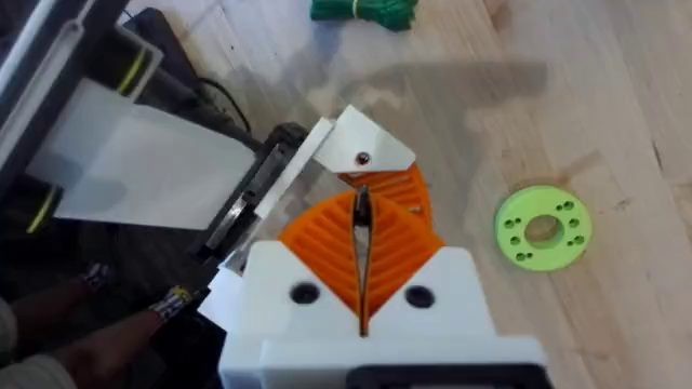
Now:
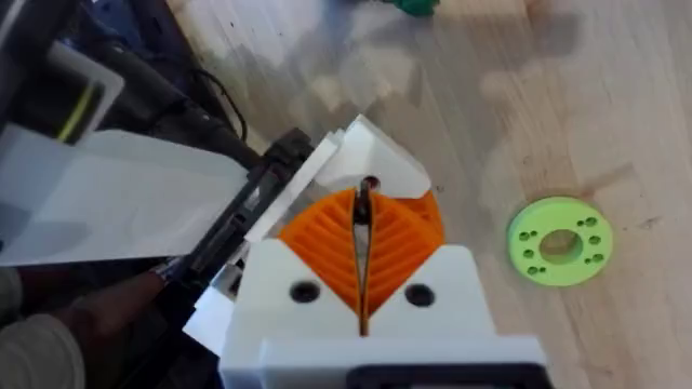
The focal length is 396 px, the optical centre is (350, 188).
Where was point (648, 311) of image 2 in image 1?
[632, 291]
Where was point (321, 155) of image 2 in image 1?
[318, 134]
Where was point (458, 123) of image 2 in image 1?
[440, 123]
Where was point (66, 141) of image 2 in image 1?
[123, 93]
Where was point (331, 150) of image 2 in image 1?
[326, 130]
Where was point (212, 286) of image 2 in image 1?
[224, 267]
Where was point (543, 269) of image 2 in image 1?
[530, 255]
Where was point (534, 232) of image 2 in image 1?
[518, 220]
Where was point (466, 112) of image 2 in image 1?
[446, 113]
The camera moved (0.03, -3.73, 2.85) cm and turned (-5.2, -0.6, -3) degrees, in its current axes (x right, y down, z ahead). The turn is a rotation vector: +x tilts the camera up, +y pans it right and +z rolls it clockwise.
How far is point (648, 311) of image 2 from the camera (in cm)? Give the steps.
In image 1: (632, 291)
Lens distortion: small
With the camera's turn undone = (632, 291) rotated by (5.2, 0.6, 3) degrees = (628, 268)
Shift in y = 268 − 311 = -43 px
Pixels from centre = 268 − 188 = 80 px
Depth = (focal length × move down − pixels from centre × move ahead) / shift = (396 × (-3.73) − 80 × 2.85) / (-43) = (-1477.08 − 228) / (-43) = -1705.08 / (-43) = 39.7 cm
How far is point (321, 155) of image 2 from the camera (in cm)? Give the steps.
In image 1: (318, 134)
Lens distortion: small
With the camera's turn undone = (318, 134) rotated by (5.2, 0.6, 3) degrees = (326, 95)
Shift in y = 95 − 155 = -60 px
Pixels from centre = 95 − 188 = -93 px
Depth = (focal length × move down − pixels from centre × move ahead) / shift = (396 × (-3.73) − (-93) × 2.85) / (-60) = (-1477.08 − (-265.05)) / (-60) = -1212.03 / (-60) = 20.2 cm
